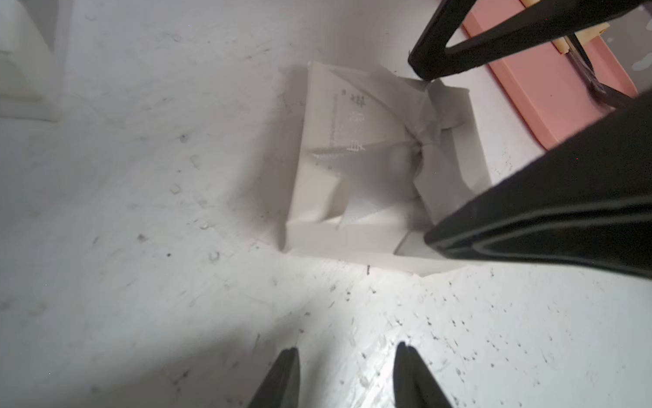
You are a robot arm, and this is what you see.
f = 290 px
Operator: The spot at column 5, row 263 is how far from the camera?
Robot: 0.094 metres
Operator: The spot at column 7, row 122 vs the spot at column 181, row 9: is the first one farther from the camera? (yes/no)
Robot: No
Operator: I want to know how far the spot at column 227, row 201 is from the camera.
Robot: 0.123 metres
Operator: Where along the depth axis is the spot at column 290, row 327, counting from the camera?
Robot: 0.117 metres
